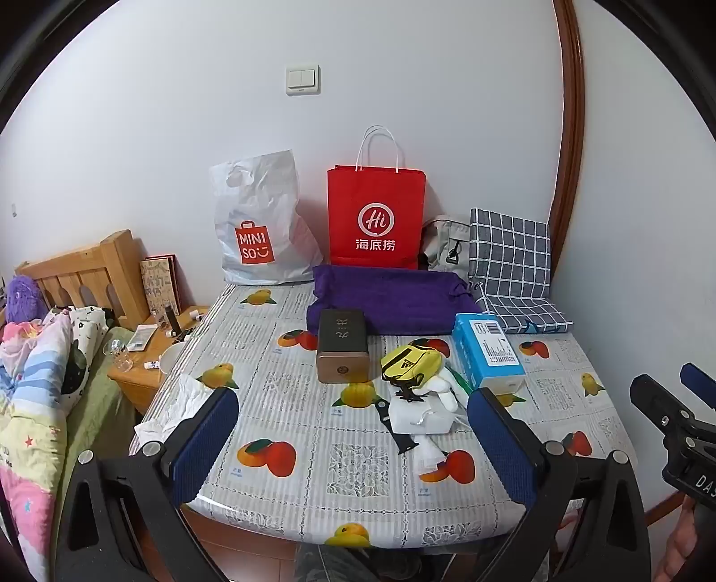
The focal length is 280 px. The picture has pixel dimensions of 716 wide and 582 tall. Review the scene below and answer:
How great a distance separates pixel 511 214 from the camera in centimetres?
72.2

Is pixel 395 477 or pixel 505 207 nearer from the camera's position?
pixel 395 477

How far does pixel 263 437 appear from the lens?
0.35 metres

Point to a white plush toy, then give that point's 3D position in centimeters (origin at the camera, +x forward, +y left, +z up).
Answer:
[441,388], at (34.9, -11.9, -10.5)

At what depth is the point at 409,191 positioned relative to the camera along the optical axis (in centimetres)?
58.7

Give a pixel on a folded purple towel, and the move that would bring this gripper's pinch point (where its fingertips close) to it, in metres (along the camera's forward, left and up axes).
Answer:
[389,297], offset (0.505, -0.084, 0.066)

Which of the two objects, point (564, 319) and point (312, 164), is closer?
point (564, 319)

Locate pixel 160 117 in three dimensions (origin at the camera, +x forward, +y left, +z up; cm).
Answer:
(52.4, 59.3, 59.6)

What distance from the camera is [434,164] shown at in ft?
2.15

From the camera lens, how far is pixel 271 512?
0.26 m

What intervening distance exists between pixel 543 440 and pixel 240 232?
2.358 ft

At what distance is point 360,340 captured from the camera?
43.2cm

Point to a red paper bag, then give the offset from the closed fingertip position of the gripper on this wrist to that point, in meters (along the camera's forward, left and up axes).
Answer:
(376, 215), offset (0.492, -0.054, 0.261)

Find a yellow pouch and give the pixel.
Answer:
(410, 364)

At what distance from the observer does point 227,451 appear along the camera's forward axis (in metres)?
0.32

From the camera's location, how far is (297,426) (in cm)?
36.9

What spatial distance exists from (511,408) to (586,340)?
1.600ft

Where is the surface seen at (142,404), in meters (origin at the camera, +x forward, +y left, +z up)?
(0.665, 0.689, -0.305)

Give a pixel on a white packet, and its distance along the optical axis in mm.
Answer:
(423, 413), 324 mm

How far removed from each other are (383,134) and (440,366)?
59.1cm

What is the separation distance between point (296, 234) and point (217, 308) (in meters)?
0.25

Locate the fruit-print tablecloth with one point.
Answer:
[358, 469]

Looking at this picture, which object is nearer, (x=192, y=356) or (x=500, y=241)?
(x=192, y=356)
